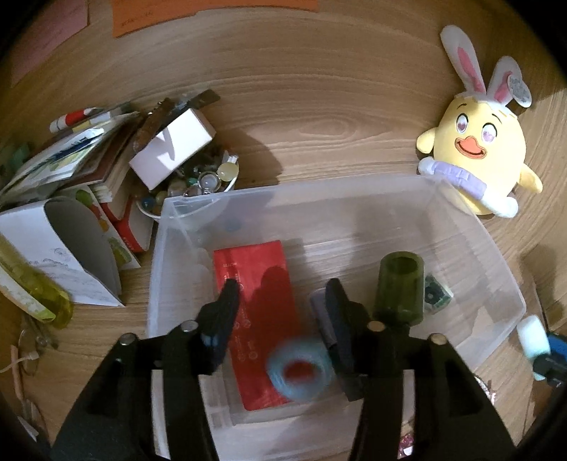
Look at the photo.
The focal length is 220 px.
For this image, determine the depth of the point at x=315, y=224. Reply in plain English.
The point at x=315, y=224 appears at a camera distance of 19.1cm.
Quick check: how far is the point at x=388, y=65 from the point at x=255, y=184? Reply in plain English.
distance from the point at x=388, y=65 to the point at x=255, y=184 is roughly 23.7cm
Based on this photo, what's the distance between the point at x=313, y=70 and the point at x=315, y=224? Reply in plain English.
The real-world distance between the point at x=313, y=70 and the point at x=315, y=224 is approximately 16.9cm.
